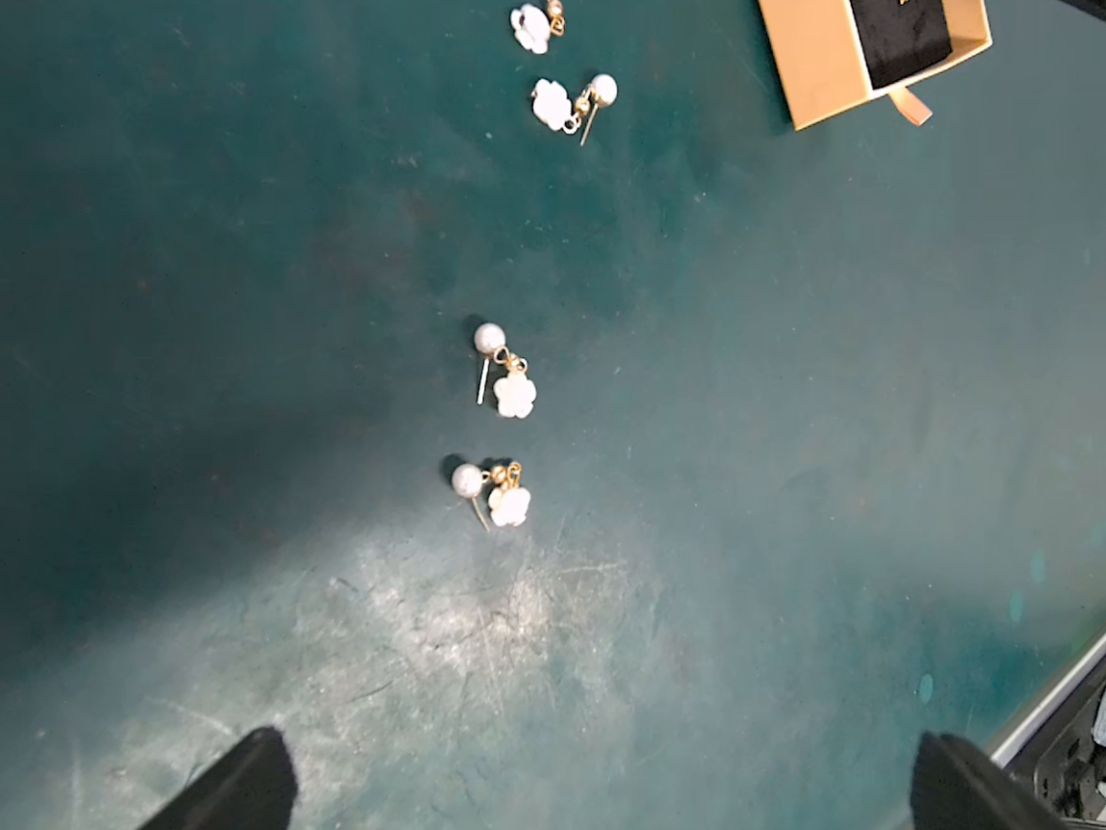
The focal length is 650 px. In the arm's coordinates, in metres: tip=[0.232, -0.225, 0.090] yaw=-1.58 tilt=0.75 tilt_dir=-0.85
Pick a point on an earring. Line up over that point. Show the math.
Earring: pixel (514, 393)
Where the gripper would land: (426, 631)
Gap right in the picture ≈ 0.021 m
Gap up in the picture ≈ 0.055 m
Picture right, in the arm's axes = (cos(yaw), sin(yaw)) = (cos(-1.58), sin(-1.58)) = (-0.009, -1.000)
Picture up, in the arm's axes = (-sin(yaw), cos(yaw)) = (1.000, -0.009)
Move = gap right · picture right + gap up · picture up = 0.021 · (-0.009, -1.000) + 0.055 · (1.000, -0.009) = (0.055, -0.021) m
Target = tip + move = (0.232, -0.225) + (0.055, -0.021) = (0.287, -0.246) m
Length of the move = √(0.055² + (-0.021)²) = 0.059 m
Lined up before moving (within 0.02 m)? 0.059 ≥ 0.02, so no
